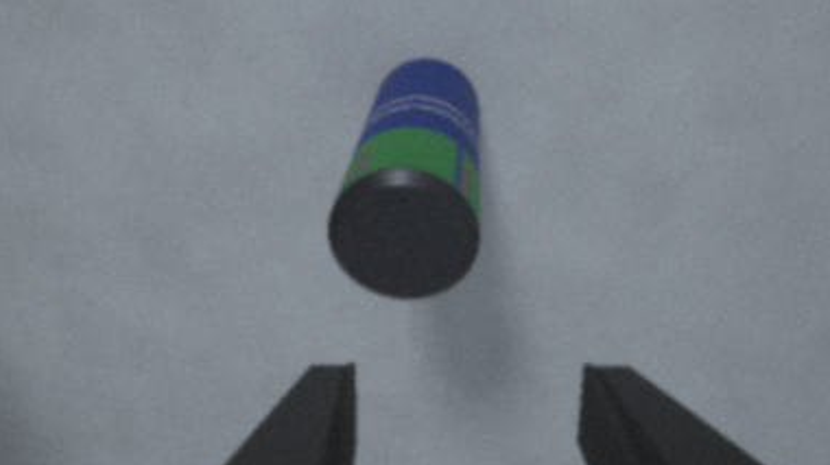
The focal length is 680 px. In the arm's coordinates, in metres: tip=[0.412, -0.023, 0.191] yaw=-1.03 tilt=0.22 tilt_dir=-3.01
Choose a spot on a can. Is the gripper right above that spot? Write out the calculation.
Can: pixel (411, 186)
Spot straight below the gripper: (473, 27)
Error right in the image ~ -0.019 m
Error up in the image ~ -0.019 m
Image right, in the arm's axes = (cos(yaw), sin(yaw)) = (cos(-1.03), sin(-1.03)) = (0.515, -0.857)
Image up, in the arm's axes = (-sin(yaw), cos(yaw)) = (0.857, 0.515)
Move = error right * image right + error up * image up = -0.019 * (0.515, -0.857) + (-0.019) * (0.857, 0.515) = (-0.026, 0.006) m
New position = tip + move = (0.412, -0.023) + (-0.026, 0.006) = (0.386, -0.017) m
Distance to move = sqrt((-0.026)**2 + 0.006**2) = 0.027 m
Lined up (within 0.02 m)? 0.027 >= 0.02, so no
